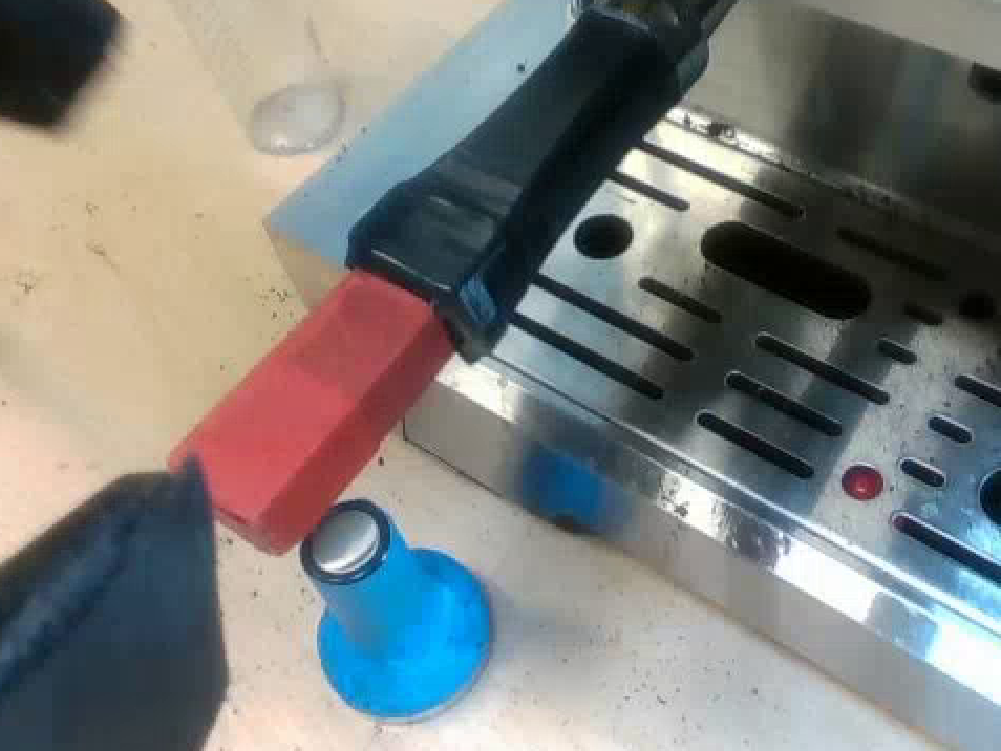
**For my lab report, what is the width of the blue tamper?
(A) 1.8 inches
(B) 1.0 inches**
(A) 1.8 inches

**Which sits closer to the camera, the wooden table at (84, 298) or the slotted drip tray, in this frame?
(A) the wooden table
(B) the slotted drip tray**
(B) the slotted drip tray

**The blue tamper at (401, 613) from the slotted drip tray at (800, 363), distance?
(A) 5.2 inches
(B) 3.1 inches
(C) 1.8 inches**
(A) 5.2 inches

